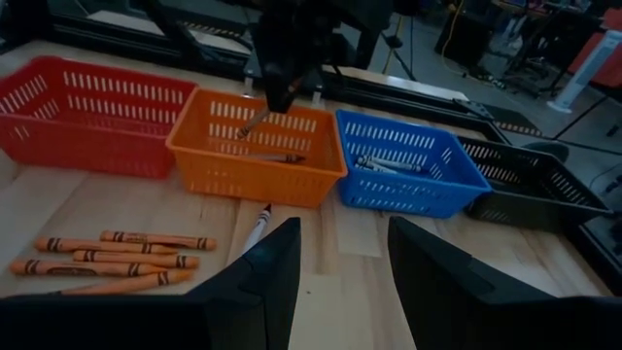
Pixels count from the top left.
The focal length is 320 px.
[request] is the crayon located at x=22, y=266 more right than the gripper fingers
(Y/N)
[reply] N
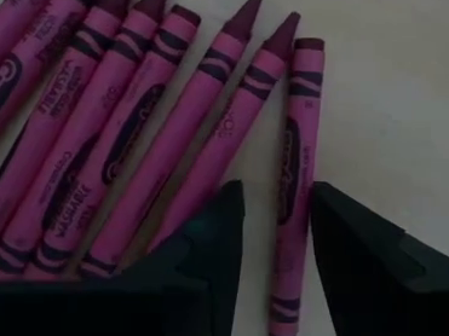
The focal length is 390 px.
[request] is the magenta crayon located at x=65, y=158 more right than the gripper fingers
(Y/N)
[reply] N
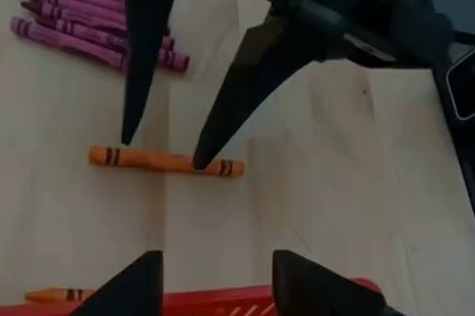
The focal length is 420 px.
[request] is the crayon located at x=155, y=161 more right than the gripper fingers
(Y/N)
[reply] N
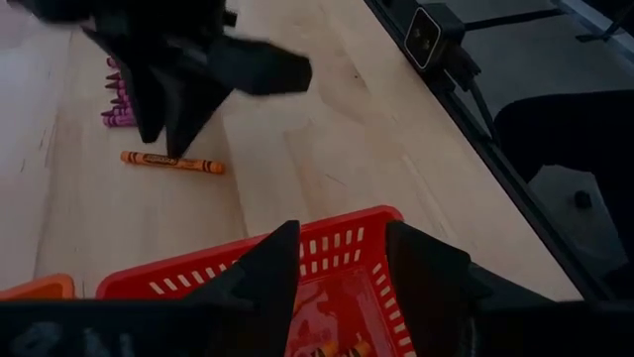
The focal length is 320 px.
[request] is the crayon located at x=133, y=158 more right than the gripper fingers
(Y/N)
[reply] N
